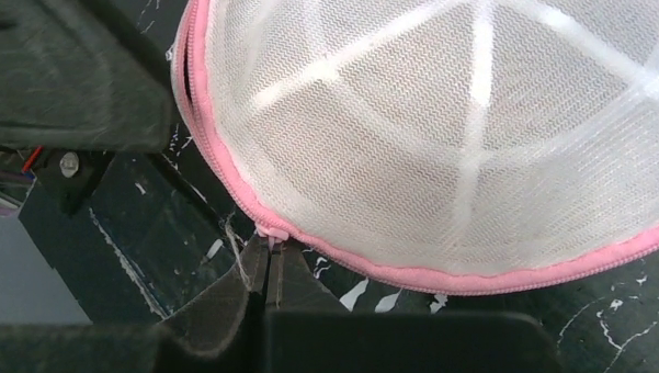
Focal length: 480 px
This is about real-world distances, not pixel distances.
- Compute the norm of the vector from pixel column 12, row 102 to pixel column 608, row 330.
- 0.218 metres
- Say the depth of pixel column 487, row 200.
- 0.126 metres
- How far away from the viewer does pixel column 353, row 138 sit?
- 0.127 metres
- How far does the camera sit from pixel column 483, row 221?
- 0.127 metres
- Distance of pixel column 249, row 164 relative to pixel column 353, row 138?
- 0.031 metres
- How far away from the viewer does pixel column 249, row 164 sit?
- 0.134 metres
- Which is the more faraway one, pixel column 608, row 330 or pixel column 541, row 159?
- Pixel column 608, row 330
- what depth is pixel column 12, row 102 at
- 0.088 metres
